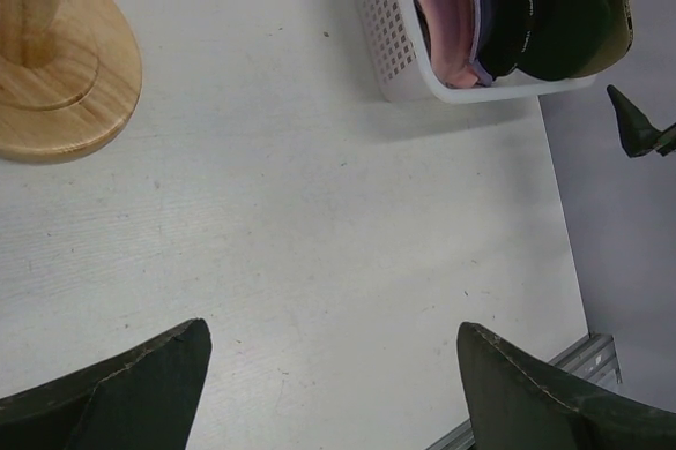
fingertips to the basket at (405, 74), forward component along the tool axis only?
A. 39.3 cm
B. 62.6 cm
A
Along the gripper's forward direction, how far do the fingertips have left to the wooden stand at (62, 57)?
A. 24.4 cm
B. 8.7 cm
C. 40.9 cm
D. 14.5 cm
A
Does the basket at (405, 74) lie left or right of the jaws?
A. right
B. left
A
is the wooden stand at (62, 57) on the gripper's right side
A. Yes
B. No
B
